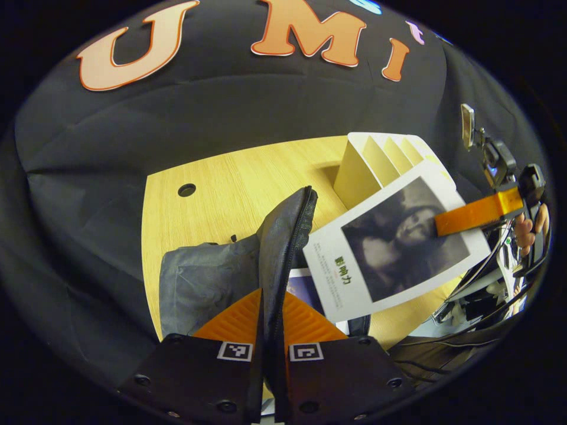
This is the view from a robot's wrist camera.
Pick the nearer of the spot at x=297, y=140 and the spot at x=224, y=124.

The spot at x=224, y=124, I think.

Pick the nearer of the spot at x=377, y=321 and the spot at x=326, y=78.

The spot at x=377, y=321, I think.

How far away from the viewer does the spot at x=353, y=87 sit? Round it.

The depth is 50 cm.

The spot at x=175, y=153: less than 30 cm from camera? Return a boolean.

false

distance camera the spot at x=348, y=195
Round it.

It's roughly 50 cm from the lens.

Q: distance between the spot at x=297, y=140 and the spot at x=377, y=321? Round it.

About 74 cm, straight-line.

